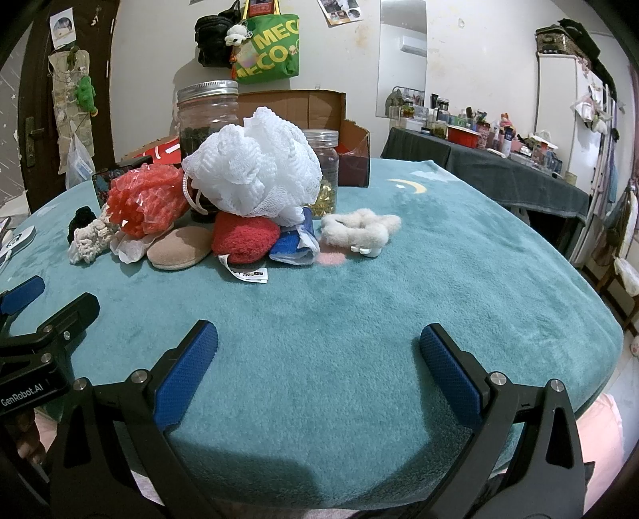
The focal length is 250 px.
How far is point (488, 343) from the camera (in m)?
0.100
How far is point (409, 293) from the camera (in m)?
0.137
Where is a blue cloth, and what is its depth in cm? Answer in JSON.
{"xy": [289, 248], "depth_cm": 15.4}
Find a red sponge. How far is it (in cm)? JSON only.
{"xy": [243, 237], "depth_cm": 14.0}
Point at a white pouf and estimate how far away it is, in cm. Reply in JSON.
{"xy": [255, 168], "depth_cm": 12.6}
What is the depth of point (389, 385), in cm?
8.8
